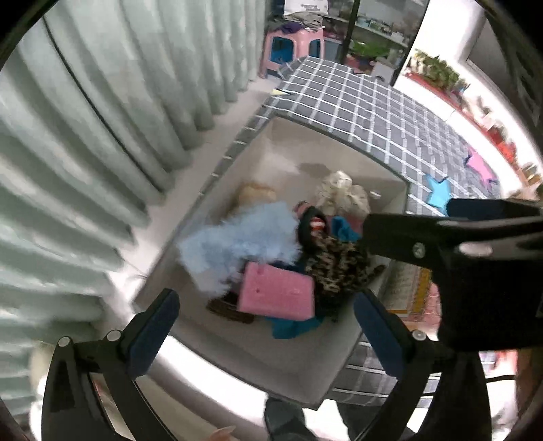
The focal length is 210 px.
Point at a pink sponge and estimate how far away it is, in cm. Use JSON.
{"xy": [272, 291], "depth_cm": 18.7}
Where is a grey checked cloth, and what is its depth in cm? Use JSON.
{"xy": [383, 123], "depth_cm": 37.9}
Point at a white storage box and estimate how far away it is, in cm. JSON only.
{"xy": [289, 156], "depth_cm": 31.8}
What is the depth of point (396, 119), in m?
0.39
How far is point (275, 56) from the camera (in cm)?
107.3
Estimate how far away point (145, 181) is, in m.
0.76
